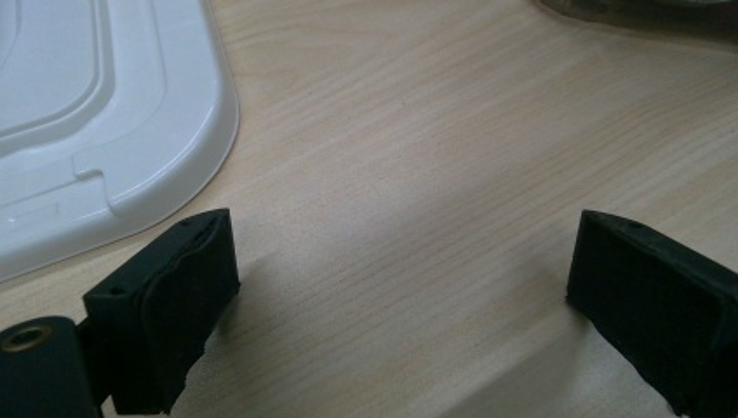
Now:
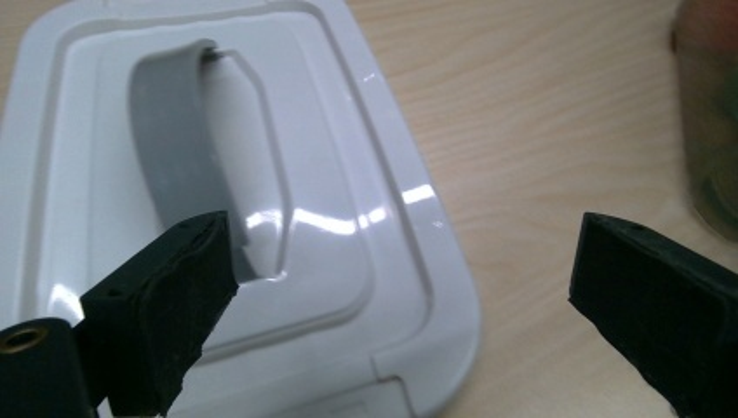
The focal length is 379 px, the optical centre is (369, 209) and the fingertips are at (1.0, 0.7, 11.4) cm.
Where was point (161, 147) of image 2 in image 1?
out of view
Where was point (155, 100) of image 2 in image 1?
out of view
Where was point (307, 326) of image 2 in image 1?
[15, 137]
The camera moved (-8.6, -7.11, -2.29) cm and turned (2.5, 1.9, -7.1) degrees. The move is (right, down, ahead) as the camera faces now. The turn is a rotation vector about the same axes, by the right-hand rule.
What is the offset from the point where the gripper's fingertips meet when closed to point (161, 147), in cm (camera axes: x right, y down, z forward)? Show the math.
In image 1: out of view, so can't triangulate
Depth by eye ≈ 12.4 cm
Right of the camera = (x − centre x) × depth ÷ focal length = (161 − 369) × 12.4 ÷ 379 = -6.8 cm
Down from the camera = (y − centre y) × depth ÷ focal length = (147 − 209) × 12.4 ÷ 379 = -2.0 cm
Offset = (right, down, depth) − fingertips = (-6.8, -2.0, 12.4) − (1.0, 0.7, 11.4) = (-7.8, -2.7, 1.0) cm
Would the fingertips close on that exact spot? no
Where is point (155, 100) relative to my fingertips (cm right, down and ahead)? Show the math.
In image 1: out of view, so can't triangulate
Depth by eye ≈ 12.9 cm
Right of the camera = (x − centre x) × depth ÷ focal length = (155 − 369) × 12.9 ÷ 379 = -7.3 cm
Down from the camera = (y − centre y) × depth ÷ focal length = (100 − 209) × 12.9 ÷ 379 = -3.7 cm
Offset = (right, down, depth) − fingertips = (-7.3, -3.7, 12.9) − (1.0, 0.7, 11.4) = (-8.3, -4.4, 1.5) cm
Would the fingertips close on that exact spot? no
